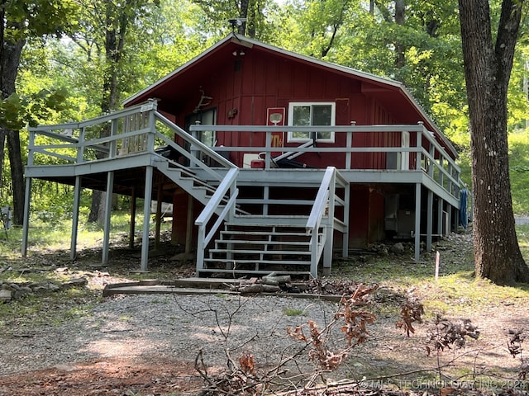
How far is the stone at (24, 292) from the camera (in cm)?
751.4
